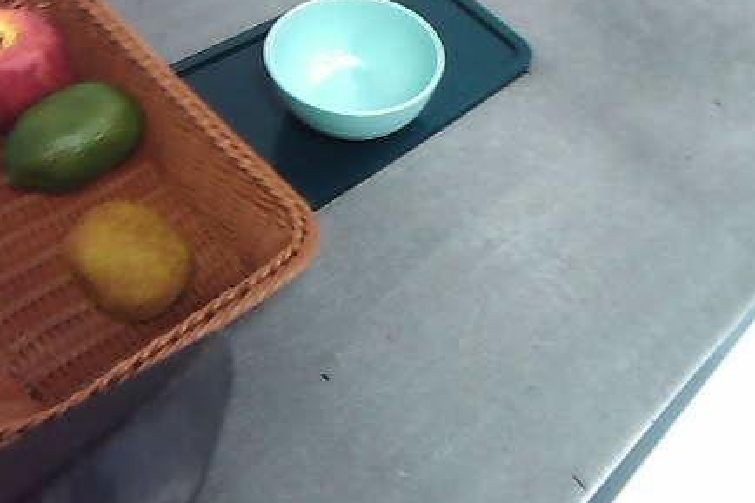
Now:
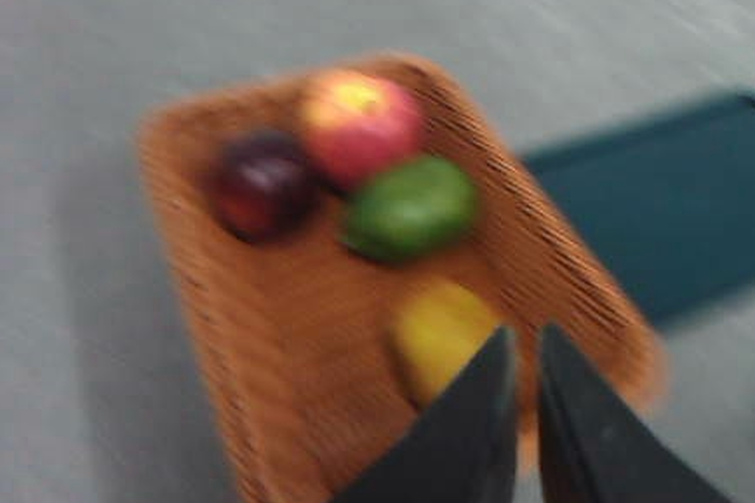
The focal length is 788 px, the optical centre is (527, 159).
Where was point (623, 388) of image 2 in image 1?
[281, 256]
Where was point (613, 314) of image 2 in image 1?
[269, 195]
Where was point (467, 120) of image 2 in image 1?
[111, 35]
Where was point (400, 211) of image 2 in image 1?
[53, 137]
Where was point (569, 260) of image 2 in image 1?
[226, 155]
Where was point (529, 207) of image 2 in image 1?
[184, 113]
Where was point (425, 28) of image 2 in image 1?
out of view
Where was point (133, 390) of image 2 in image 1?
out of view
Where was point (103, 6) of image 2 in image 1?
out of view
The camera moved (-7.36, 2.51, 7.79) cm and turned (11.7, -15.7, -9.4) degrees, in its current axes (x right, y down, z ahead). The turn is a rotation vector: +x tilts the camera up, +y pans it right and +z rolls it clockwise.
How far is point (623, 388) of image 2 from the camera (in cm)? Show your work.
Match in image 1: (281, 256)
Lens distortion: small
With the camera's turn undone = (281, 256) rotated by (-11.7, 15.7, 9.4) degrees = (473, 393)
Parallax in x = 473 - 623 = -150 px
Pixels from centre = 473 - 527 = -54 px
Depth = (focal length * move right - pixels from centre * move ahead) / parallax = (788 * (-7.36) - (-54) * 7.79) / (-150) = (-5799.68 - (-420.66)) / (-150) = -5379.02 / (-150) = 35.9 cm
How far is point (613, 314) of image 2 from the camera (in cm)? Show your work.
Match in image 1: (269, 195)
Lens distortion: small
With the camera's turn undone = (269, 195) rotated by (-11.7, 15.7, 9.4) degrees = (474, 330)
Parallax in x = 474 - 613 = -139 px
Pixels from centre = 474 - 527 = -53 px
Depth = (focal length * move right - pixels from centre * move ahead) / parallax = (788 * (-7.36) - (-53) * 7.79) / (-139) = (-5799.68 - (-412.87)) / (-139) = -5386.81 / (-139) = 38.8 cm
